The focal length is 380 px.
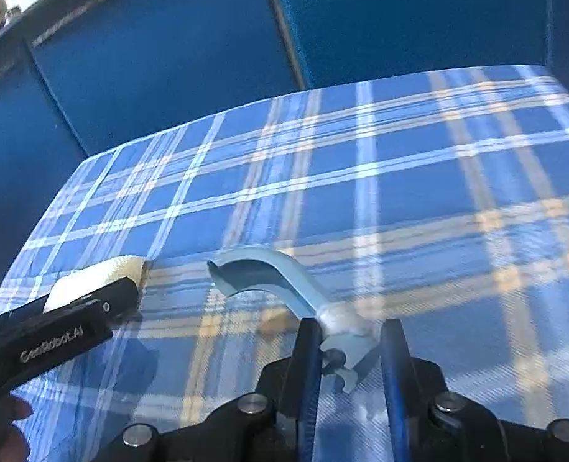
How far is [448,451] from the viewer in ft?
0.196

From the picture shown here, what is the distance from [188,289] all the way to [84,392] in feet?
0.319

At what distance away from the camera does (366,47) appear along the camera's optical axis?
52.7 centimetres

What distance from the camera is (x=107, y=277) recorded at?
0.231 metres

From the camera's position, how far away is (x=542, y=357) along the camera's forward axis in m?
0.122

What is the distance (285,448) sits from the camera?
6.7 cm

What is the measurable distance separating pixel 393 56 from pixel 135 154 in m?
0.408

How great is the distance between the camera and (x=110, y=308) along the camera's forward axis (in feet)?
0.669

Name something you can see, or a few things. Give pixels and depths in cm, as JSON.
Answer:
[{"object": "checked blue tablecloth", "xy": [418, 170], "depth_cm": 22.7}, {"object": "pale blue plastic hook", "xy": [282, 285], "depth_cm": 14.4}]

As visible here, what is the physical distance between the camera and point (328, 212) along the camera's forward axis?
9.05 inches

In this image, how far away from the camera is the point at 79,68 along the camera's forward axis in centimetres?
49.1

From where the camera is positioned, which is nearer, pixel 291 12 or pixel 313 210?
pixel 313 210

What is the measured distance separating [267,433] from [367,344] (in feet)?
0.188

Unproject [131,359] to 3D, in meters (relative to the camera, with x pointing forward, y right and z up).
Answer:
(0.205, -0.093, -0.074)

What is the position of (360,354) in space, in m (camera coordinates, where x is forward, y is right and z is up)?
(0.120, 0.024, -0.041)

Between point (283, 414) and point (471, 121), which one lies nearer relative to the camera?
point (283, 414)

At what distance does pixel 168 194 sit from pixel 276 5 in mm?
339

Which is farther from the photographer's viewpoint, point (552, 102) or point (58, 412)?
point (552, 102)
